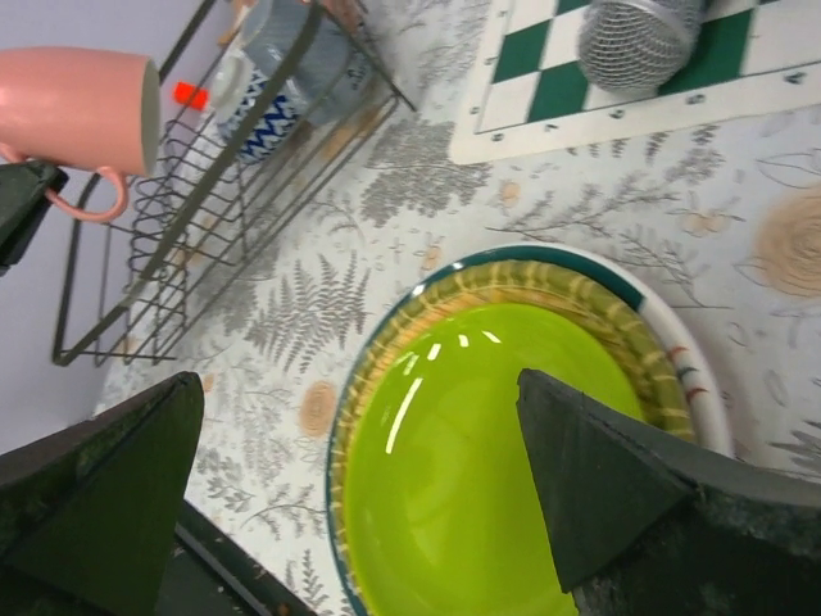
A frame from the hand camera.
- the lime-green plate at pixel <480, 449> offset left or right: Right: 5 centimetres
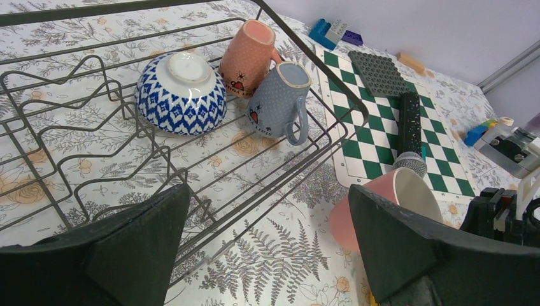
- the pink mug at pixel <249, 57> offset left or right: Left: 3 centimetres
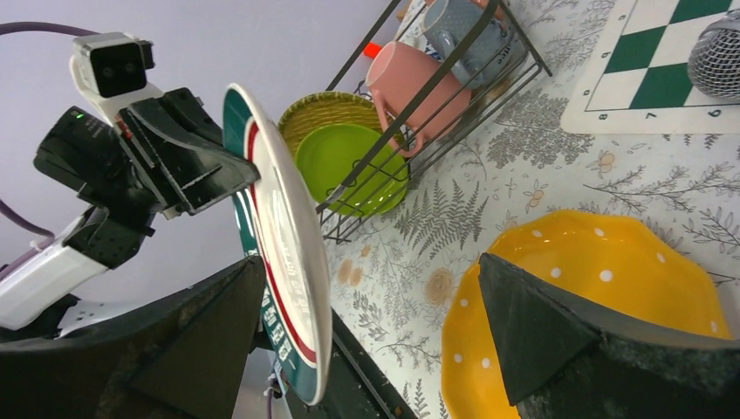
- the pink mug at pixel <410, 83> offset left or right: Right: 4 centimetres
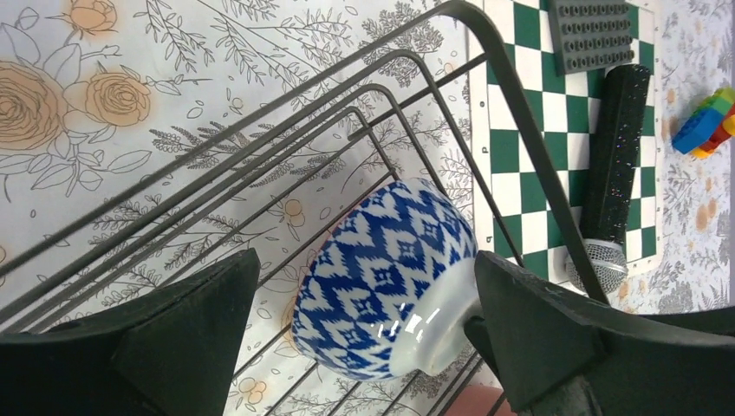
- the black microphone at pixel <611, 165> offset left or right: Right: 23 centimetres
